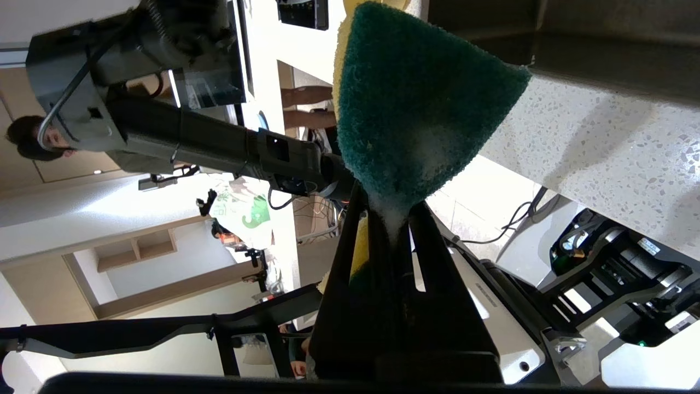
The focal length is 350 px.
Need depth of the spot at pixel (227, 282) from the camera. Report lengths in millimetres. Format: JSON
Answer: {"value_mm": 3734}
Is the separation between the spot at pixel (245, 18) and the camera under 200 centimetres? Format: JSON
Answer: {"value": true}
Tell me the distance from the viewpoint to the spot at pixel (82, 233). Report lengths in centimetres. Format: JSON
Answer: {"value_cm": 289.5}
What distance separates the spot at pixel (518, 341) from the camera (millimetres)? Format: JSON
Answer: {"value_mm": 435}
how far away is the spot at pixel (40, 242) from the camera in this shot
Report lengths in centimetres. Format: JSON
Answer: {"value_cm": 276.4}
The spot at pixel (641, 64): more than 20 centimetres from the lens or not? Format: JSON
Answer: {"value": true}
